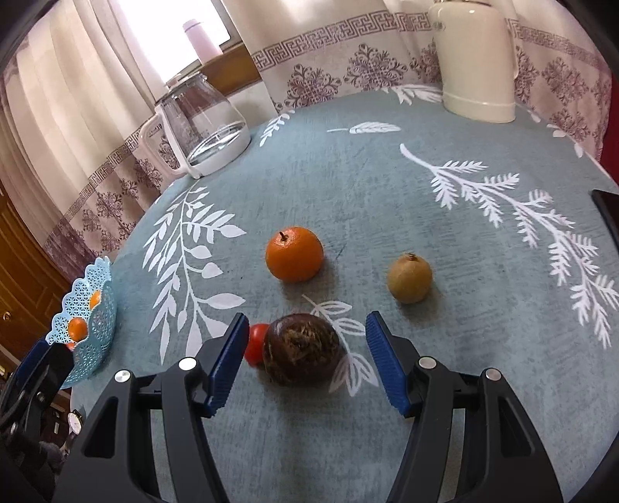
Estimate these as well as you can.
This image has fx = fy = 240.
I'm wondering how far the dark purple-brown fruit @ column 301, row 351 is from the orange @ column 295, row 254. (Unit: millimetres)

About 67 millimetres.

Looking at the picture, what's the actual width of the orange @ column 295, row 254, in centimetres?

Approximately 4.0 centimetres.

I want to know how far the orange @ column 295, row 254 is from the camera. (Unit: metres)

The orange @ column 295, row 254 sits about 0.156 metres away.

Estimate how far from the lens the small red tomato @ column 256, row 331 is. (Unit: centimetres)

It's about 13.2 centimetres away.

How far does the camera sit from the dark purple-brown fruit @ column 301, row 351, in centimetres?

10.9 centimetres.

